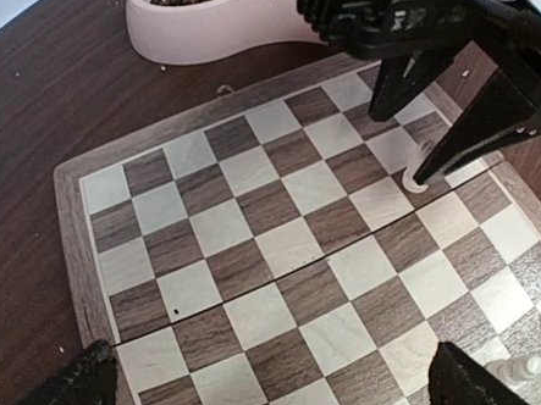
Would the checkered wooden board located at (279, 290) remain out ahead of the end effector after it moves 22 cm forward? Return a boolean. False
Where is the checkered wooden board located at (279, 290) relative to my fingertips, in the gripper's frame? 0.2 cm to the right, 6.6 cm down, 10.1 cm forward
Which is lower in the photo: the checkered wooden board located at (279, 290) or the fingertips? The fingertips
